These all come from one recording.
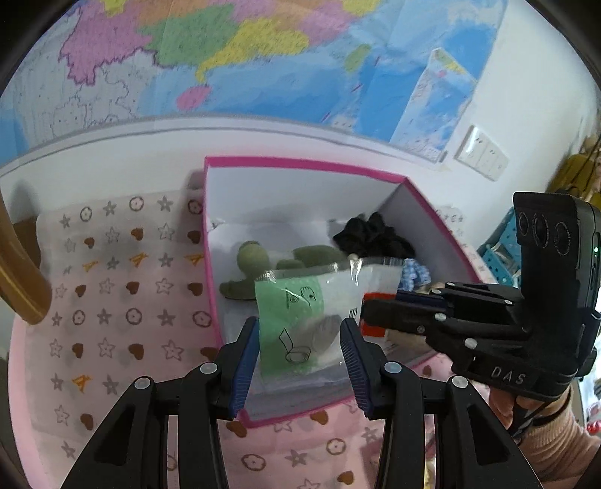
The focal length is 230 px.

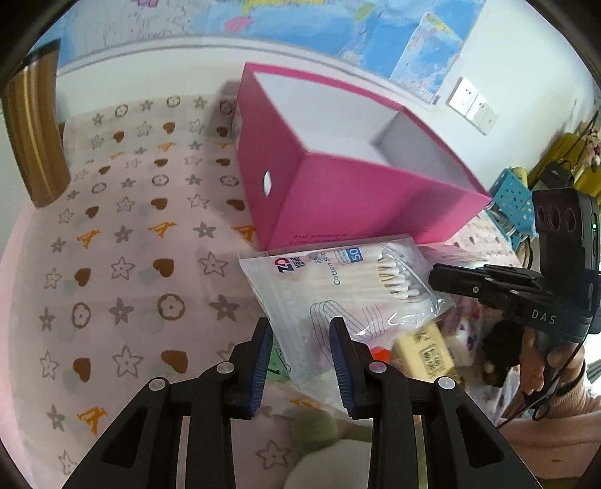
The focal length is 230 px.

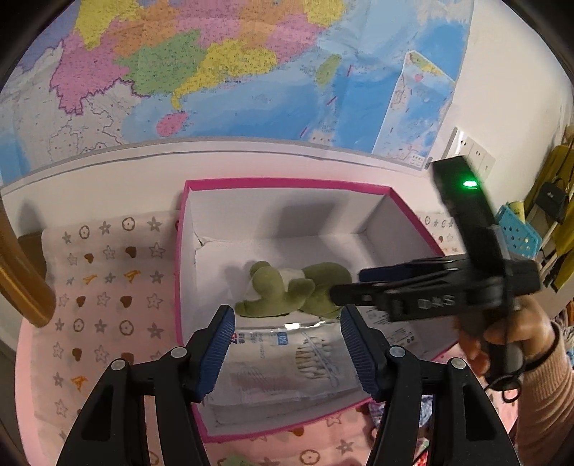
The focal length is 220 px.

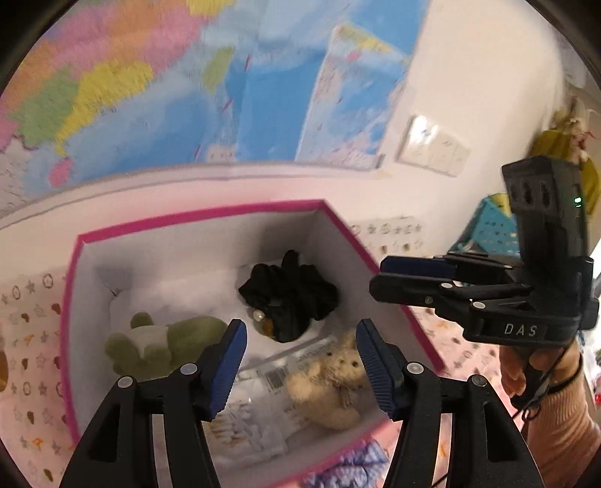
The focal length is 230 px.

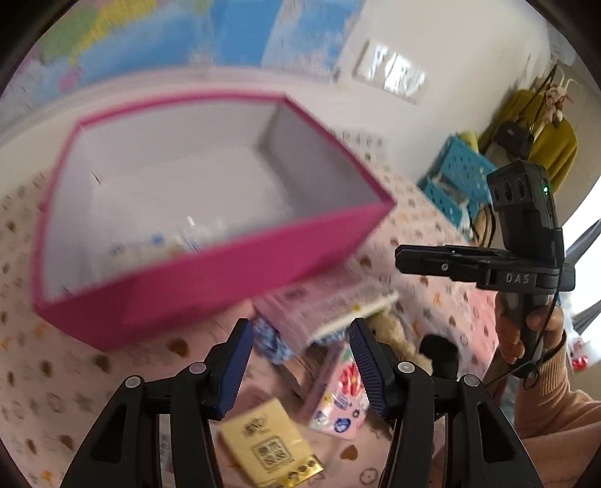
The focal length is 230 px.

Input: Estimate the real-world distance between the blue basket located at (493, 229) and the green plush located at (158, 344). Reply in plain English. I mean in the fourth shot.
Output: 93.9 centimetres or so.
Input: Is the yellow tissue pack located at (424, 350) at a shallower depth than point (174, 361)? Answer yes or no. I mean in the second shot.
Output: no
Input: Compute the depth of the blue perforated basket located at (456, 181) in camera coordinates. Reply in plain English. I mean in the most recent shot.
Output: About 69.7 centimetres from the camera.
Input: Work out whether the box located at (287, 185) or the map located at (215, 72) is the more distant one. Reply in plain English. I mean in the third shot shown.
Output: It would be the box.
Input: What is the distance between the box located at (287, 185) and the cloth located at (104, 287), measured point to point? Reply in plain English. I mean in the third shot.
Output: About 28.5 centimetres.
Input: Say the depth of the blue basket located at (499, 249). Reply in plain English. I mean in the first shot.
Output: It's roughly 69.6 centimetres from the lens.
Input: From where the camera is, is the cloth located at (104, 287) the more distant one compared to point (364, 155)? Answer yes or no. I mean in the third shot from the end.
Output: no
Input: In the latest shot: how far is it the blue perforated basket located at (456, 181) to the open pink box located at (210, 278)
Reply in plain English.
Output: About 91.8 centimetres.
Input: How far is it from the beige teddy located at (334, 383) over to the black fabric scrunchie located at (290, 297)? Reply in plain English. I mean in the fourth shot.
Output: About 10.6 centimetres.
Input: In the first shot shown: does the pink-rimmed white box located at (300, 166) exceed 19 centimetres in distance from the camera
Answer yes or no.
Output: yes
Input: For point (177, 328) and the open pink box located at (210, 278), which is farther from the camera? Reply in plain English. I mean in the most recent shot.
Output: The more distant is point (177, 328).
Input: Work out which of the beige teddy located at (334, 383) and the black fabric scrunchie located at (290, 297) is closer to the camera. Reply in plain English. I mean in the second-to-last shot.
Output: The beige teddy, it seems.
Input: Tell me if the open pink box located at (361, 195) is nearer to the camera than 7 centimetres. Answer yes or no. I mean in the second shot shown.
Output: no
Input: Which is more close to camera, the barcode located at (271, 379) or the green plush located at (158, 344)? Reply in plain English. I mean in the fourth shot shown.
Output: The green plush is nearer.
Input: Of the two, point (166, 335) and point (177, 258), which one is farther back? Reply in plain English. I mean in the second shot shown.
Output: Point (177, 258), by depth.
